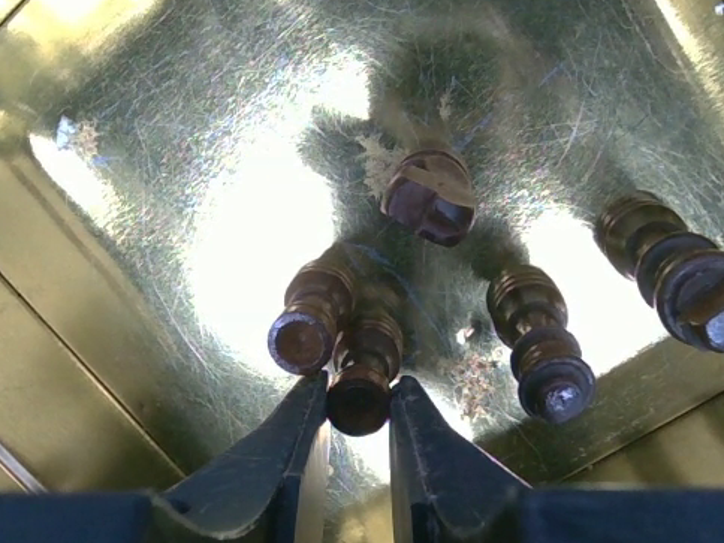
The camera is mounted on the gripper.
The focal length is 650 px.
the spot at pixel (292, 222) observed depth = 6.0 in
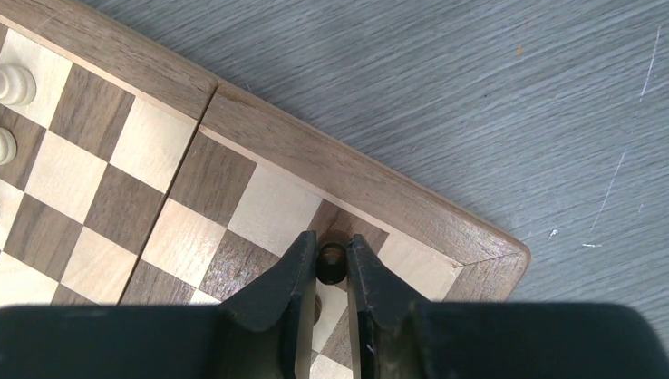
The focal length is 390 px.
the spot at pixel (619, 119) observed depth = 6.5 in
